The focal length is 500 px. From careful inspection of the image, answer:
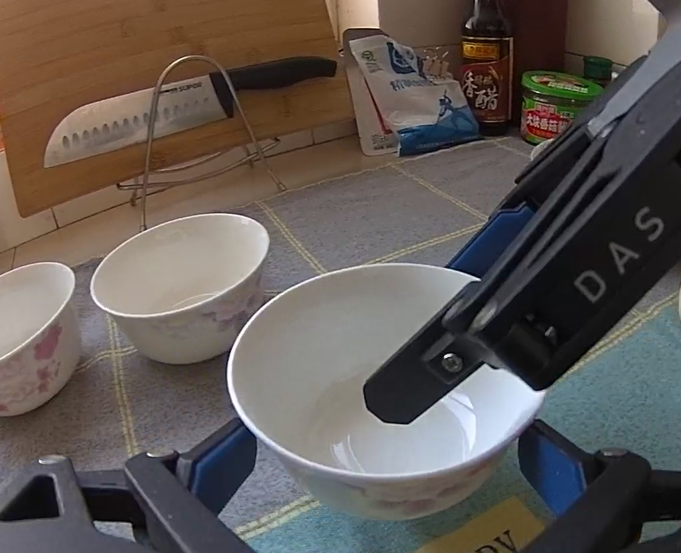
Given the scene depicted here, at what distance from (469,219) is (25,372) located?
1.132ft

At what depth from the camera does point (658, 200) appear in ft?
0.234

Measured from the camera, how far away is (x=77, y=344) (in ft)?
0.888

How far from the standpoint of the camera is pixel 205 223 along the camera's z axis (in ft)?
1.073

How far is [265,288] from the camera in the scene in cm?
34.6

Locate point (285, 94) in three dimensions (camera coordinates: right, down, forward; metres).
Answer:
(-0.058, -0.184, 0.483)

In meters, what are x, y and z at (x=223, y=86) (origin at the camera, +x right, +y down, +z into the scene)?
(-0.114, -0.182, 0.447)

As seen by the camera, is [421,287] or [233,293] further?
[233,293]

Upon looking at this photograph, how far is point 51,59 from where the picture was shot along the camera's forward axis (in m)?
0.385

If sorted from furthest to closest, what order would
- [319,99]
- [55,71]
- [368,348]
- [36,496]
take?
[319,99]
[55,71]
[368,348]
[36,496]

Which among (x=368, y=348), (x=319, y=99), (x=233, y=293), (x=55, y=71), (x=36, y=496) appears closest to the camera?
(x=36, y=496)

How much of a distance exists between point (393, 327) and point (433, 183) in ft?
1.004

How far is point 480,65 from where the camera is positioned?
1.834 ft

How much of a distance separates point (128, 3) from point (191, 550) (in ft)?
1.655

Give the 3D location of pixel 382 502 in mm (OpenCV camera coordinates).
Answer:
(10, 59, 122)

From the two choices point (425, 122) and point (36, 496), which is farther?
point (425, 122)

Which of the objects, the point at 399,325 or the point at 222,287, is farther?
the point at 222,287

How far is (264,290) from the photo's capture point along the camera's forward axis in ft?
1.126

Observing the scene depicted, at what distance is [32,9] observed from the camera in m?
0.368

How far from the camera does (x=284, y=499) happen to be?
0.660 feet

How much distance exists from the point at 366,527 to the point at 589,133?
0.565 feet

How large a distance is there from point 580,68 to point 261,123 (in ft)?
1.497

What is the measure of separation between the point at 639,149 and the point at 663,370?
0.216 m
